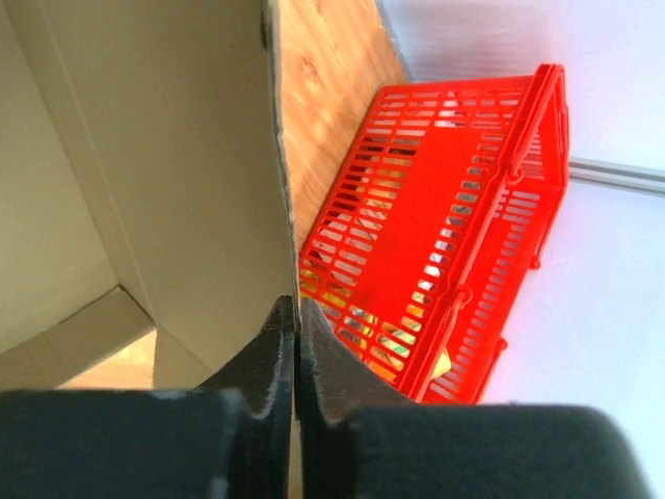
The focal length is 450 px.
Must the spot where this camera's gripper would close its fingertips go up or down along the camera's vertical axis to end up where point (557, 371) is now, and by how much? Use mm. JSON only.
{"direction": "down", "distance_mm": 164}

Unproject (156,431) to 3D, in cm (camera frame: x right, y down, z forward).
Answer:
(-1.2, 1.3, 3.1)

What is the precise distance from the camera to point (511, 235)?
30.52 inches

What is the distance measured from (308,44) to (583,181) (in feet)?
1.747

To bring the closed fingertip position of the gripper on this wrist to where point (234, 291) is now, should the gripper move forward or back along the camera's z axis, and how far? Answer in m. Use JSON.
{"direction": "forward", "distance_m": 0.050}

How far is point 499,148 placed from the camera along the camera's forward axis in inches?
20.51

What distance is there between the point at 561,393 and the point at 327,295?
1.310ft

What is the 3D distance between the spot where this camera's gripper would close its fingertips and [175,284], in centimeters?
13.1

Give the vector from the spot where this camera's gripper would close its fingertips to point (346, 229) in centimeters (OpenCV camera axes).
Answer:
(2.9, -4.6, 45.2)

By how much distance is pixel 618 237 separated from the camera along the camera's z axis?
0.728 metres

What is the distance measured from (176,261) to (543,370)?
63.7 centimetres

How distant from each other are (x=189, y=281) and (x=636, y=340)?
0.678 metres

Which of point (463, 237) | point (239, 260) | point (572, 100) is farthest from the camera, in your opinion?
point (572, 100)

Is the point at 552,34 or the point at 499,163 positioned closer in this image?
the point at 499,163

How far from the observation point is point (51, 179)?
326mm

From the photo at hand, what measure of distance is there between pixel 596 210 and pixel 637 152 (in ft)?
0.344

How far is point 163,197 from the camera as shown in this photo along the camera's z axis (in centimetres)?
21.8

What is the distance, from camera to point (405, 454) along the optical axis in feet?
0.102

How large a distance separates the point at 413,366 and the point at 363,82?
0.396 meters

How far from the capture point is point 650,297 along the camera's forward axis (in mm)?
680

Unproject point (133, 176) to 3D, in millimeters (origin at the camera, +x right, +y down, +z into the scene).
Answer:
(-109, -40, 239)

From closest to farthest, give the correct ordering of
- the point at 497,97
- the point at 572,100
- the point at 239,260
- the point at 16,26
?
1. the point at 239,260
2. the point at 16,26
3. the point at 497,97
4. the point at 572,100

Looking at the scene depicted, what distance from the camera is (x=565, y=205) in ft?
2.562

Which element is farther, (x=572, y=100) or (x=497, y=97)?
(x=572, y=100)

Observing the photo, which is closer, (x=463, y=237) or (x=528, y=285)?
(x=463, y=237)

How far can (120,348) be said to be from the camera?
35.4 centimetres

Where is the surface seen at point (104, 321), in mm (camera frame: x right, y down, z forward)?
(-195, 62, 369)
